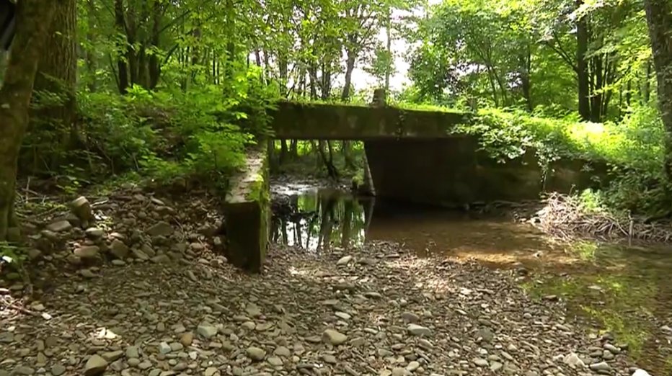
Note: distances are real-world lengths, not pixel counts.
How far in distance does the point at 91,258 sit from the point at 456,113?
9.16 m

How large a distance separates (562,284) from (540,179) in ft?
18.2

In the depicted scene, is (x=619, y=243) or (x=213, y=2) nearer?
(x=213, y=2)

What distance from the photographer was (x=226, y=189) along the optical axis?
451 centimetres

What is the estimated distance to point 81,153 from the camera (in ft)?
14.0

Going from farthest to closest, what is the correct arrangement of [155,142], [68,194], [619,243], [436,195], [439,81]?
[439,81]
[436,195]
[619,243]
[155,142]
[68,194]

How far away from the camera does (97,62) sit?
455 inches

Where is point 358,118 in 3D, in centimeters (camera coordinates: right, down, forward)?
(50, -152, 962)

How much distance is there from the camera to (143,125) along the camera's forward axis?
530 centimetres

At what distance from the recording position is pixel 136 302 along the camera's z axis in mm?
2783

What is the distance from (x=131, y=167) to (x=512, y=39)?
14.1 metres

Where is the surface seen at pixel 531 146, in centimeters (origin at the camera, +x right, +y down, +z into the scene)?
(447, -95, 1007)

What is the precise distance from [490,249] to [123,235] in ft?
17.2

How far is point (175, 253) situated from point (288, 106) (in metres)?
5.58

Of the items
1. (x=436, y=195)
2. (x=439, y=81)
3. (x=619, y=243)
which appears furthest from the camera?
(x=439, y=81)

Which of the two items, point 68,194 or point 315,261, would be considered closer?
point 68,194

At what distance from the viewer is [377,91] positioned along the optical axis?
32.7ft

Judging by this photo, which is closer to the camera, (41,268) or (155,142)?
(41,268)

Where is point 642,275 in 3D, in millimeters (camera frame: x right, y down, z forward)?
(3761, 1076, 5422)

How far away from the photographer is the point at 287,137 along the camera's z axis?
900 centimetres

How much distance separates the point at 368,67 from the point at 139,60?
10787 millimetres

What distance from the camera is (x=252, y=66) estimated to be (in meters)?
6.60

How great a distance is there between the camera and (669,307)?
4312 millimetres
